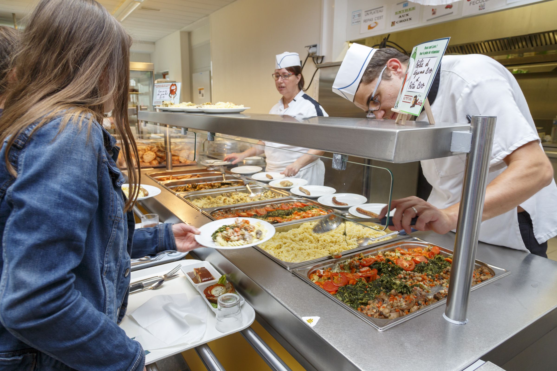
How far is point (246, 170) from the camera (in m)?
2.258
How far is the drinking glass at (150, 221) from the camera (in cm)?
198.4
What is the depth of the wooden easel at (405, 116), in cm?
95.6
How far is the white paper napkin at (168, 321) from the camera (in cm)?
127.6
